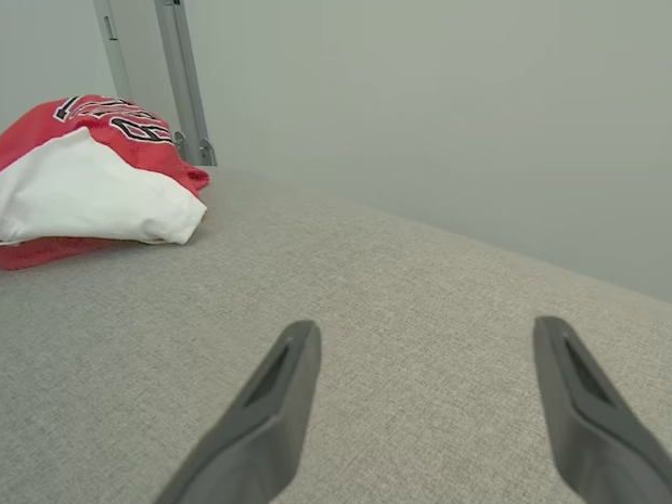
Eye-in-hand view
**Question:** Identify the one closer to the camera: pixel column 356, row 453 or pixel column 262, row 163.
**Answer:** Pixel column 356, row 453

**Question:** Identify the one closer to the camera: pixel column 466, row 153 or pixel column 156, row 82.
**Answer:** Pixel column 466, row 153

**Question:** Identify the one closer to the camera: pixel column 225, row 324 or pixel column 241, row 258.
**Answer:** Pixel column 225, row 324

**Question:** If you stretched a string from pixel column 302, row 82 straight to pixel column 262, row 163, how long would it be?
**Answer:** 19.3 centimeters

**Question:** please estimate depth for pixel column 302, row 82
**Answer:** 88.8 centimeters

